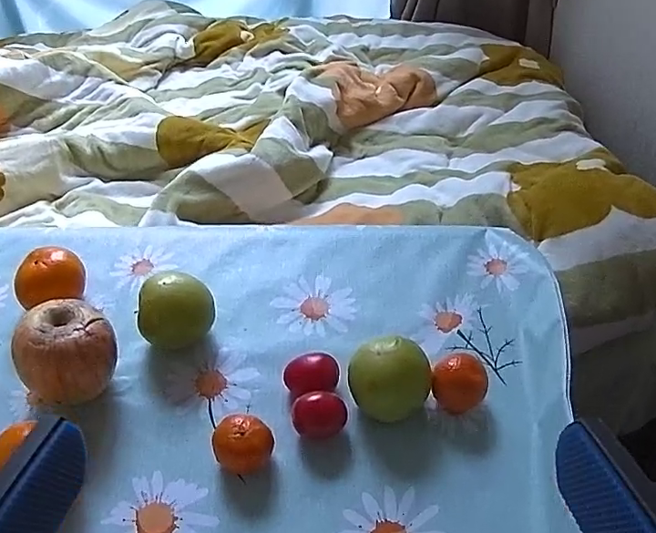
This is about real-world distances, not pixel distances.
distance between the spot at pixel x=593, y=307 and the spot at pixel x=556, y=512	36 centimeters
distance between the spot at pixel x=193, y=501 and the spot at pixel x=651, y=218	60 centimeters
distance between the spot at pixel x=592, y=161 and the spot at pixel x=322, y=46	66 centimeters
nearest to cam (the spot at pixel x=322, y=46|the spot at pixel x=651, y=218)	The spot at pixel x=651, y=218
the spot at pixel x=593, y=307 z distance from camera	60 centimeters
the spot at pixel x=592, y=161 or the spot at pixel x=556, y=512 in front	The spot at pixel x=556, y=512
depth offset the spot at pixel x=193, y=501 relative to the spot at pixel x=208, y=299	-7 centimeters
